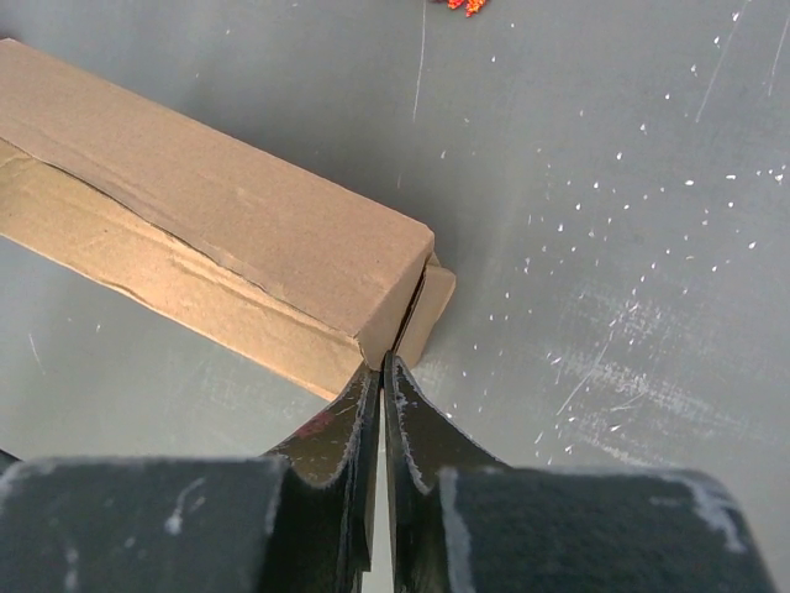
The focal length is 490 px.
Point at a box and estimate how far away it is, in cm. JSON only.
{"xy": [284, 266], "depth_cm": 13.2}
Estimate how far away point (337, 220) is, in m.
0.144
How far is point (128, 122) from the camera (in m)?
0.157
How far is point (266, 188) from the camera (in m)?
0.146
